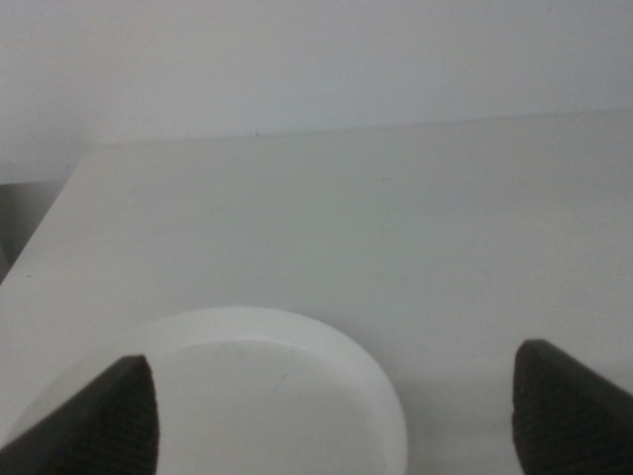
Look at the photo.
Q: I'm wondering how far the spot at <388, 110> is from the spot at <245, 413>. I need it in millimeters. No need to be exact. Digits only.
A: 390
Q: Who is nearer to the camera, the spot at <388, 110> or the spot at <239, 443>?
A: spot at <239, 443>
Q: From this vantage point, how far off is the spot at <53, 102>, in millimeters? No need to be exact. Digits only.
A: 592
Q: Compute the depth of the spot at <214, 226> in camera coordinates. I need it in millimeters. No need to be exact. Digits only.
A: 471
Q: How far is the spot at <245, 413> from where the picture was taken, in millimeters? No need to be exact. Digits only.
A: 301
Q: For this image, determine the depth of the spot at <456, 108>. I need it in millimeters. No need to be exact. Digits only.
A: 606
